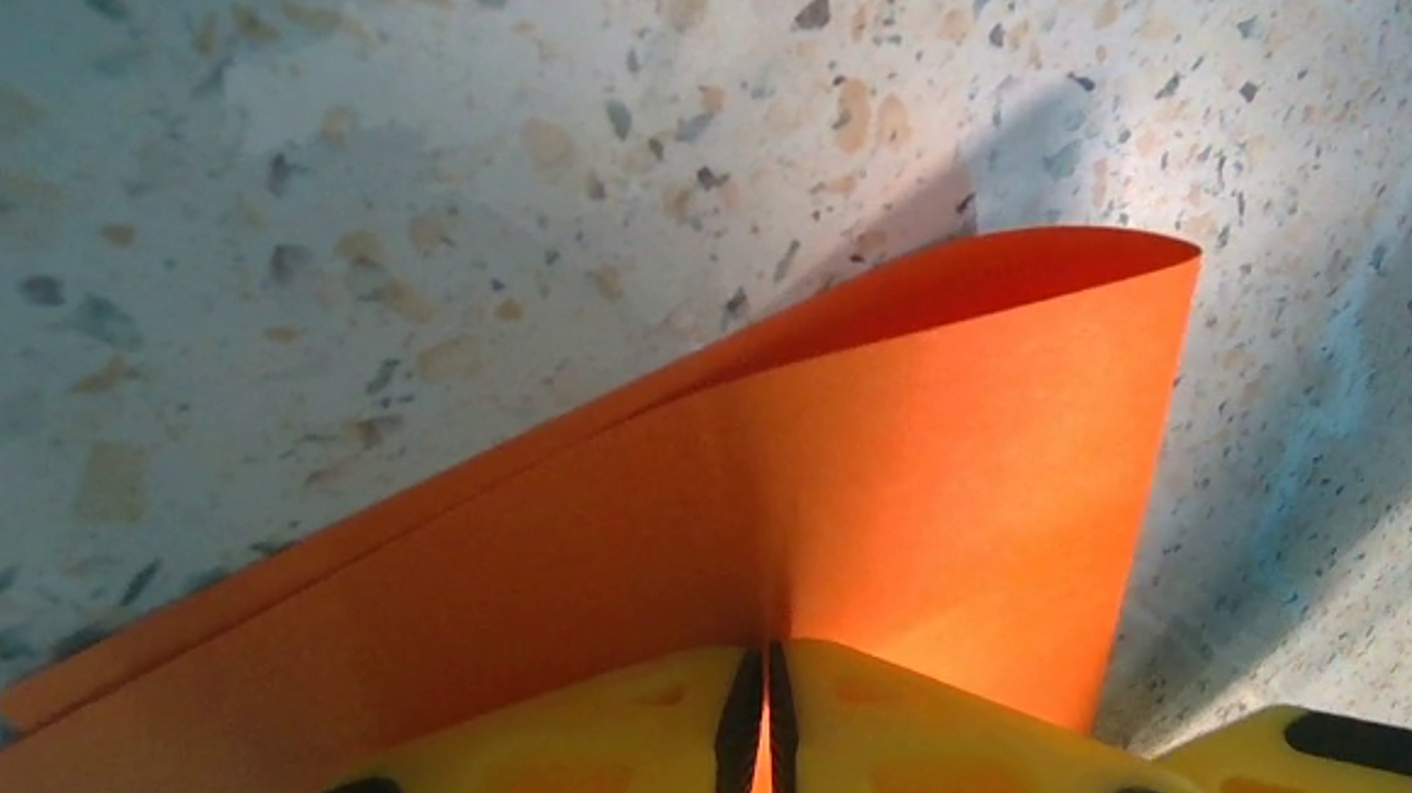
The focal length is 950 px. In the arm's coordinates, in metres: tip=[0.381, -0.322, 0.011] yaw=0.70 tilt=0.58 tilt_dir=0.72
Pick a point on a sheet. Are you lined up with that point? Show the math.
Sheet: at (938, 456)
Where the gripper would land: (754, 679)
Gap right in the image ~ 0.017 m
Gap up in the image ~ 0.022 m
Image right, in the arm's axes = (cos(yaw), sin(yaw)) = (cos(0.70), sin(0.70)) = (0.765, 0.644)
Image up, in the arm's axes = (-sin(yaw), cos(yaw)) = (-0.644, 0.765)
Move = gap right * image right + gap up * image up = 0.017 * (0.765, 0.644) + 0.022 * (-0.644, 0.765) = (-0.001, 0.028) m
New position = tip + move = (0.381, -0.322) + (-0.001, 0.028) = (0.380, -0.294) m
Distance to move = sqrt((-0.001)**2 + 0.028**2) = 0.028 m
Lined up (within 0.02 m)? 0.028 >= 0.02, so no
